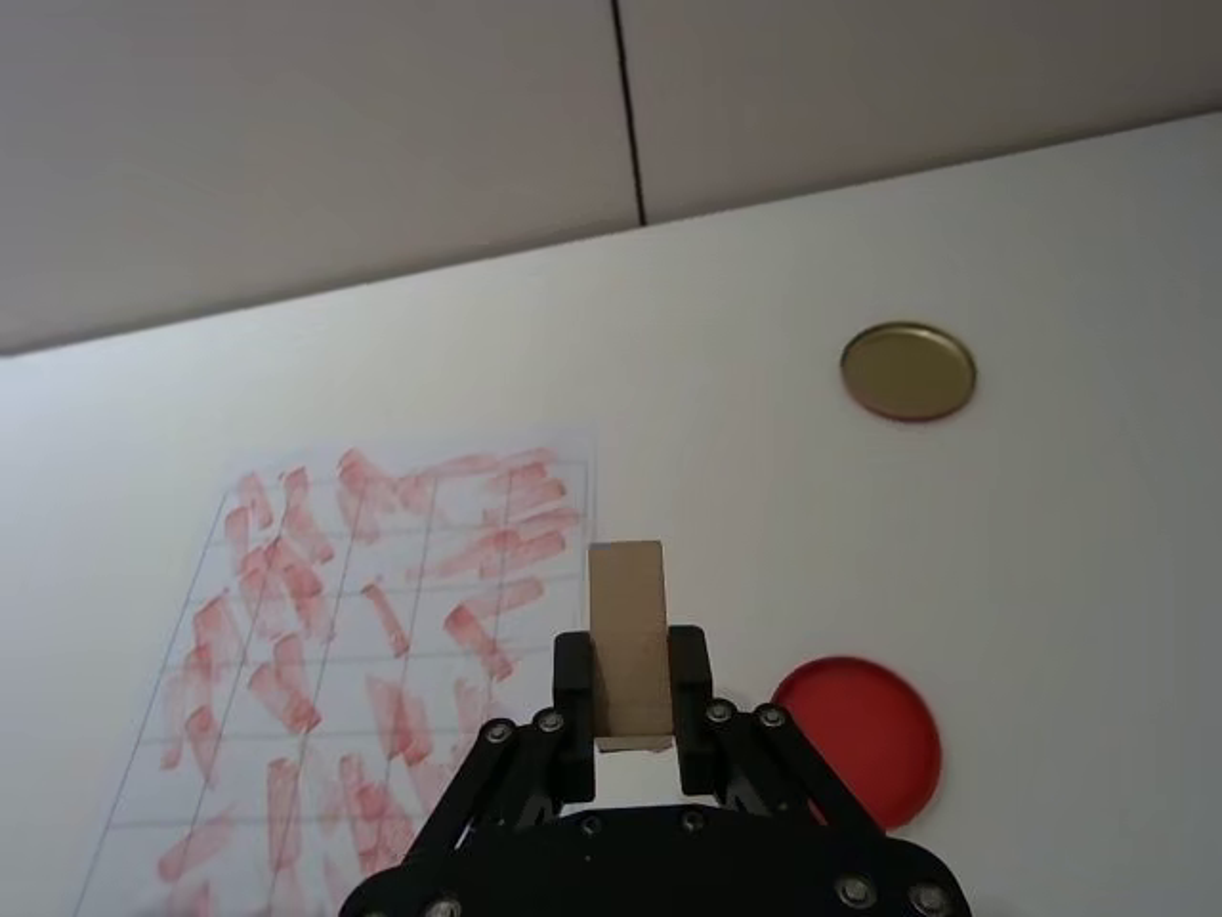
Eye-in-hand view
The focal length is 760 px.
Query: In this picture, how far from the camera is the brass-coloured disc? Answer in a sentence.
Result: The range from the camera to the brass-coloured disc is 387 millimeters.
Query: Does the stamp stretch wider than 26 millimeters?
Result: Nope
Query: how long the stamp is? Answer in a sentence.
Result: At its longest, the stamp measures roughly 42 millimeters.
